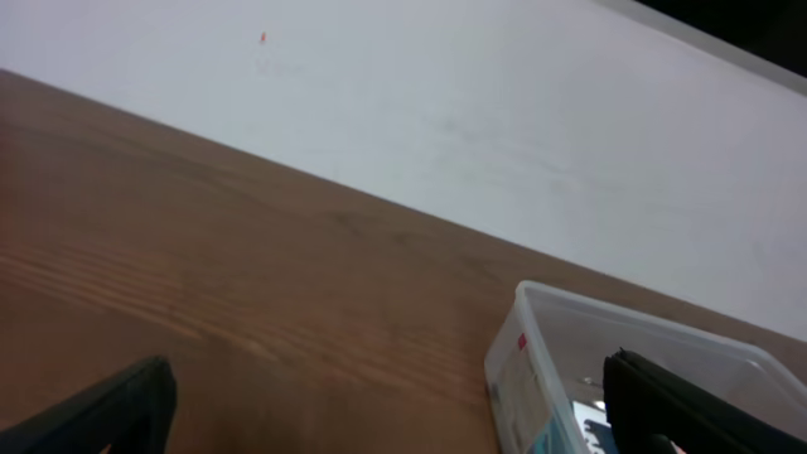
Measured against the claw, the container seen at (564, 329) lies right.
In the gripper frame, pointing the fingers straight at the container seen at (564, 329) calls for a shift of 15.5 cm right and 19.4 cm down.
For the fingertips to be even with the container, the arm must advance 24.5 cm.
